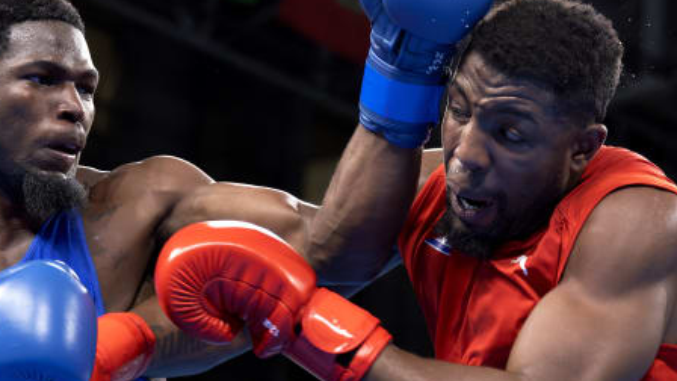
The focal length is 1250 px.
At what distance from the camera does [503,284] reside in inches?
81.9

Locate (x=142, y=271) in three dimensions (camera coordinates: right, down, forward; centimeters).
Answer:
(-40, 17, 254)

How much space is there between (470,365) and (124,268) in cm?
85

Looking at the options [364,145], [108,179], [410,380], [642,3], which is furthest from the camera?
[642,3]

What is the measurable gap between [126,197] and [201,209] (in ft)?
0.55

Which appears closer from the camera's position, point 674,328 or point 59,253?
point 674,328

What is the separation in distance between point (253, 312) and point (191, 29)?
5.56 meters

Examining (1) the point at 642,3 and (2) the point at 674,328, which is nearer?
(2) the point at 674,328

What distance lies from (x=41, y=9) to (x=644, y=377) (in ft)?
4.62

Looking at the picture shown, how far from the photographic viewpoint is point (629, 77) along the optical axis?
7.54 feet

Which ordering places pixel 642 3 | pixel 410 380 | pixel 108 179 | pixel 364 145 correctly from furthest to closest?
pixel 642 3 > pixel 108 179 > pixel 364 145 > pixel 410 380

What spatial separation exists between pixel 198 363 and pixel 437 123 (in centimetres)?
79

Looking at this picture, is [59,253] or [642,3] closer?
[59,253]

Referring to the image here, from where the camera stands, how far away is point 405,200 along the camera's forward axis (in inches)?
86.2

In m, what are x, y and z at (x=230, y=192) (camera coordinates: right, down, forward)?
(-0.22, 0.00, 2.59)

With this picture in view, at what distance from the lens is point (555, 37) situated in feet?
6.53

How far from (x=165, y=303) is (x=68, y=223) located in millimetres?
633

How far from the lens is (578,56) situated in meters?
1.99

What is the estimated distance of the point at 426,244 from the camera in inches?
87.3

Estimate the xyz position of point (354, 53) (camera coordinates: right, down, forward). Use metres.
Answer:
(0.09, -0.75, 6.87)

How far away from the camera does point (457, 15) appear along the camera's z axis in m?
2.01

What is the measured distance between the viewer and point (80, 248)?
8.13 ft

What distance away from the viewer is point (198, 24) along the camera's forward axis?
8100mm
